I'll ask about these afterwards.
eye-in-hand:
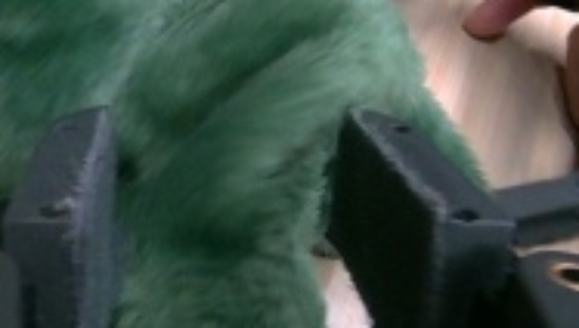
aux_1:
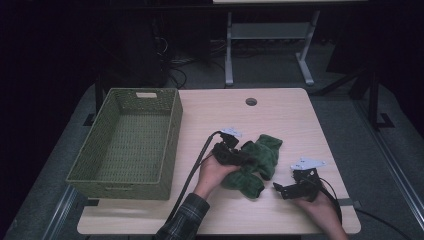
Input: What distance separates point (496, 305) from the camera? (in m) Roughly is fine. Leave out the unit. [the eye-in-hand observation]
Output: 0.08
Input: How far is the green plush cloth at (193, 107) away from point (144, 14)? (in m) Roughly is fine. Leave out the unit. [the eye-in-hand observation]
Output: 0.02
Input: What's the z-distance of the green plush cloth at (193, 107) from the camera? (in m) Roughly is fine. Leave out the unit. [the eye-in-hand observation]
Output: 0.12
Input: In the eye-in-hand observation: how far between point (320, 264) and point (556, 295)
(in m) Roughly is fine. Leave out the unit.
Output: 0.12
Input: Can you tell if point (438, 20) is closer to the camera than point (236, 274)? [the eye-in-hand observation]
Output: No
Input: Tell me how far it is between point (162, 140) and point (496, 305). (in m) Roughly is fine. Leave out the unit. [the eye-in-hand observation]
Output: 0.06
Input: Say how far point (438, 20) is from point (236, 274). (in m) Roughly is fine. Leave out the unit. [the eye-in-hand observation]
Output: 0.19
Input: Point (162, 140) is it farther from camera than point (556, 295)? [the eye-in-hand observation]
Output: Yes
